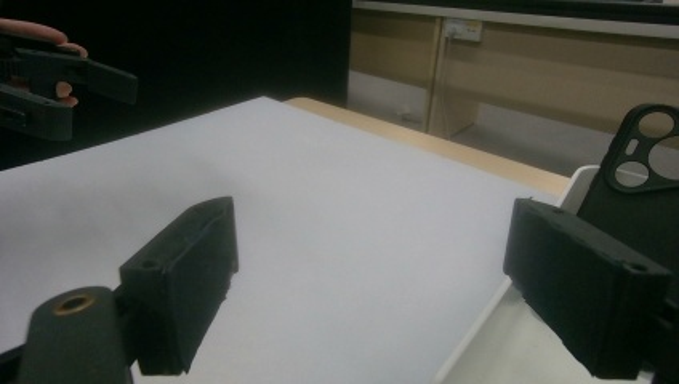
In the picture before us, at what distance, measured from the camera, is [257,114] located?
61.1 cm

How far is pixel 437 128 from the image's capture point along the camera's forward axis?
1.91 m

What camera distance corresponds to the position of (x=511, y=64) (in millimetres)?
1490

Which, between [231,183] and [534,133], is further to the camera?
[534,133]

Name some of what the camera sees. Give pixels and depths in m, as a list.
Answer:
- phone case (639, 192): 0.227 m

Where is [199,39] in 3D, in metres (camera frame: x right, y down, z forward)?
(-0.514, -0.563, 1.270)

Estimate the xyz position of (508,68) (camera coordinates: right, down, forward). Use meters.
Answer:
(0.732, -0.540, 1.502)

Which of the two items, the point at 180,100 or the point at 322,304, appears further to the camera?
the point at 180,100

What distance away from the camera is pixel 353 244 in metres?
0.33

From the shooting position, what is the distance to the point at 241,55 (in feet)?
4.69

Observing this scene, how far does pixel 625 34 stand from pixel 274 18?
52.31 inches

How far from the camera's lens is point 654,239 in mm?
215

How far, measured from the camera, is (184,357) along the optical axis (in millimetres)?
69

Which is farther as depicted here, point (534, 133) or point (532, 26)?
point (534, 133)

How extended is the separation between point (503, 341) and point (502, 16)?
1.51 meters

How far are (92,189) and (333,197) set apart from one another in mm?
285

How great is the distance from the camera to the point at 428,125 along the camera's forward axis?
6.194 feet

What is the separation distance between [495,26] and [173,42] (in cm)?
127.1
